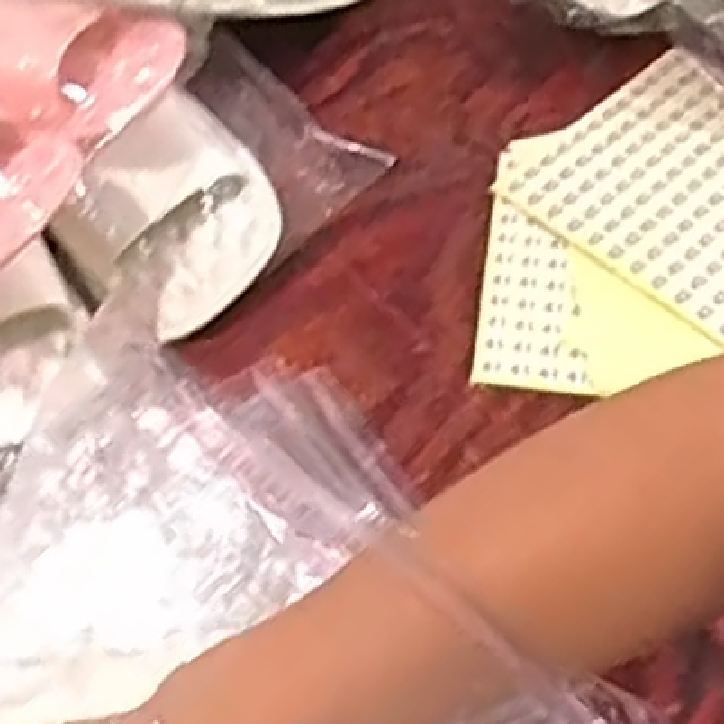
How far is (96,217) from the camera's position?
0.58 metres

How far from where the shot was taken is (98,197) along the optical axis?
58.3 cm

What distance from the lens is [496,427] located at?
566 millimetres

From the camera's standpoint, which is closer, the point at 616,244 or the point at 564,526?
the point at 564,526

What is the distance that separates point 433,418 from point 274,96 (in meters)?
0.20

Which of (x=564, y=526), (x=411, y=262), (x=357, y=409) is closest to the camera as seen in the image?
(x=564, y=526)

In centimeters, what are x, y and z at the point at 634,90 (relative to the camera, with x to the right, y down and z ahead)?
(16.2, -16.1, 69.8)

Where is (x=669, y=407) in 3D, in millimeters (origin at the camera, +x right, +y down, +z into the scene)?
(99, 15, 383)

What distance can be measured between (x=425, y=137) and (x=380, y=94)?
0.04m

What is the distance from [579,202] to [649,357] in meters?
0.11

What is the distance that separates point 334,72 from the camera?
0.71 metres

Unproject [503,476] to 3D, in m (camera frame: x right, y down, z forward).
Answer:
(0.045, 0.036, 0.382)

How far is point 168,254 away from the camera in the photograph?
61.3cm

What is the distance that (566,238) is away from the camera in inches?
24.85

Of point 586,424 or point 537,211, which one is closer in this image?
point 586,424

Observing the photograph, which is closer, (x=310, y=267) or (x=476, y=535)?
(x=476, y=535)

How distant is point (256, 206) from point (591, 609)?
31.0 cm

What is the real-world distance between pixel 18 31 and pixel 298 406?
0.22 metres

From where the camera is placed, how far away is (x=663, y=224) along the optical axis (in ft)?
2.09

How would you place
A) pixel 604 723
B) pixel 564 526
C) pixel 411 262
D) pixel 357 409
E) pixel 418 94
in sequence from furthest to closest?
pixel 418 94 → pixel 411 262 → pixel 357 409 → pixel 604 723 → pixel 564 526

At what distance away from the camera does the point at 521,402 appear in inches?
22.66

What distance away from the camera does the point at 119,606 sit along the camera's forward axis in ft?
1.67

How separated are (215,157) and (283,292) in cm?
7.7
